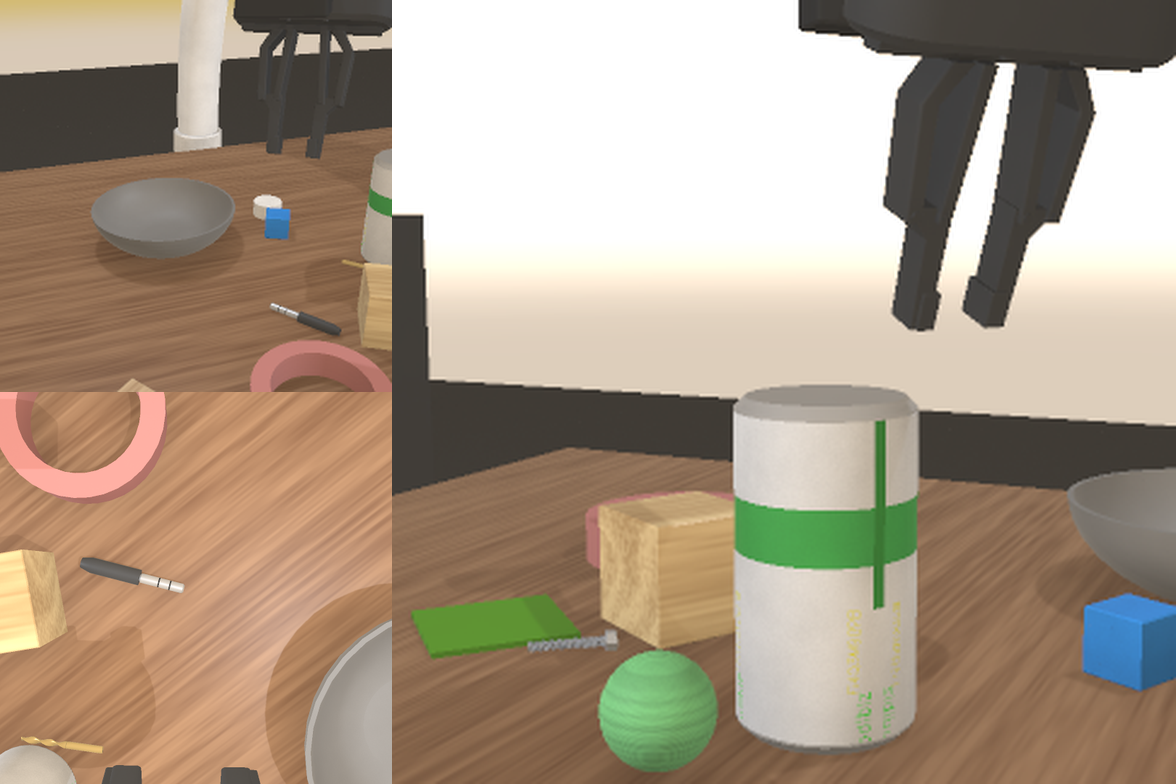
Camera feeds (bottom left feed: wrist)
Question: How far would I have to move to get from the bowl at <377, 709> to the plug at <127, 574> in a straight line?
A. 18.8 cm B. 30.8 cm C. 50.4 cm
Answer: A

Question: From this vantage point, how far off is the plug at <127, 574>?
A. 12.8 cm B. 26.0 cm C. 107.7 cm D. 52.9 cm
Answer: B

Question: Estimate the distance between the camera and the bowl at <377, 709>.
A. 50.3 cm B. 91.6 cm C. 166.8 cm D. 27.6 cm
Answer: D

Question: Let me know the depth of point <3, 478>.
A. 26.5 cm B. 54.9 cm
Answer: A

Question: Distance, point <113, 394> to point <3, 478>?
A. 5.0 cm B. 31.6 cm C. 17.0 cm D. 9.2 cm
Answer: D

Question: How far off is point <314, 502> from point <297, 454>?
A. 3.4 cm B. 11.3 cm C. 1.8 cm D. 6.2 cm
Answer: A

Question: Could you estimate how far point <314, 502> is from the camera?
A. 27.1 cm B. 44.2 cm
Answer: A

